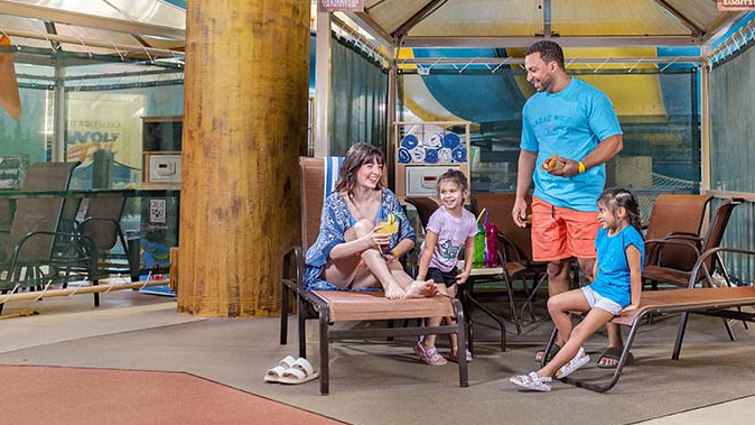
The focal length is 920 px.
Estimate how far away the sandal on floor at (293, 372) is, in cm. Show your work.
Edges: (264, 374), (317, 374)
Real span ≈ 21.2 cm
Apparent span = 317 - 264 = 53 px
Depth = focal length × real span / apparent span = 920 × 21.2 / 53 = 368.0 cm
